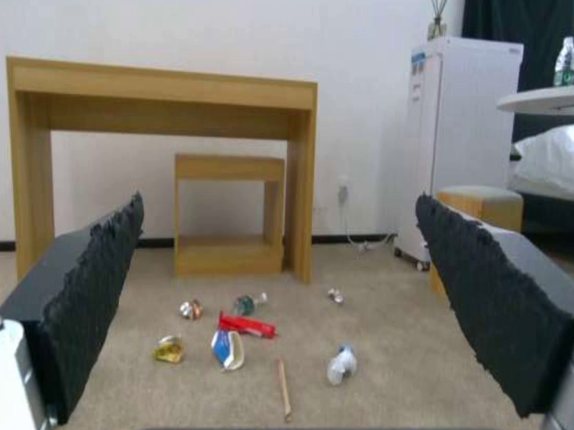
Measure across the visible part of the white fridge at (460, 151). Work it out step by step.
True size ≈ 54.6 cm
Opposite edges: (410, 146), (507, 156)
Size in pixels = √((507 − 410)² + (156 − 146)²) = 98 px
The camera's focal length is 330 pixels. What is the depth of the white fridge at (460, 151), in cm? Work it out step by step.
Depth = focal length × true size / size in pixels = 330 × 54.6 / 98 = 183.9 cm
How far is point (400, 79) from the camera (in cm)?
236.5
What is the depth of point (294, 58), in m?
2.190
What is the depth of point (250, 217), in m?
2.210
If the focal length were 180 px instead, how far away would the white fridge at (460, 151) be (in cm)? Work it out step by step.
Depth = focal length × true size / size in pixels = 180 × 54.6 / 98 = 100.3 cm
